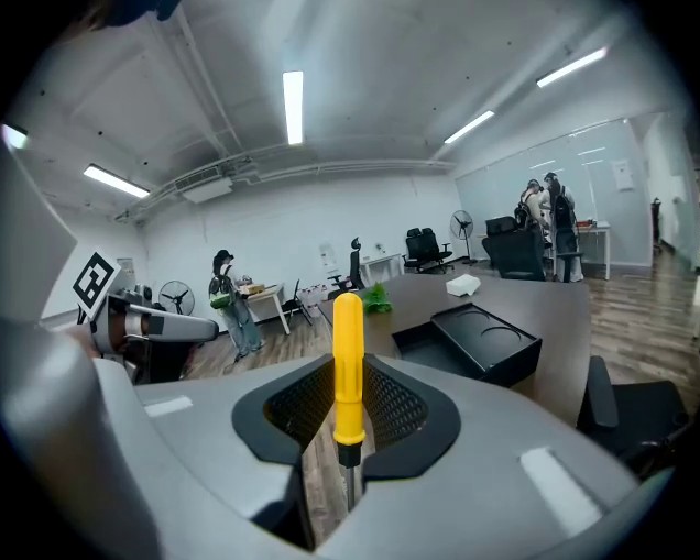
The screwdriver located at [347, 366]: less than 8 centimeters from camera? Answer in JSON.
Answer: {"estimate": false}
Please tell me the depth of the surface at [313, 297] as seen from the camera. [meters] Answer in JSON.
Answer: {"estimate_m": 3.092}
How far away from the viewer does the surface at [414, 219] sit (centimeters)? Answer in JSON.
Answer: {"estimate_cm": 365.8}
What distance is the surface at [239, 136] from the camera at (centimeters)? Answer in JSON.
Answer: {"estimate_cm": 181.4}
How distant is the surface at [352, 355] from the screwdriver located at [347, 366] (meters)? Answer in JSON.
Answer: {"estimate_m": 0.008}
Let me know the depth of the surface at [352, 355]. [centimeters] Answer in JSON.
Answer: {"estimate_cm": 10.3}
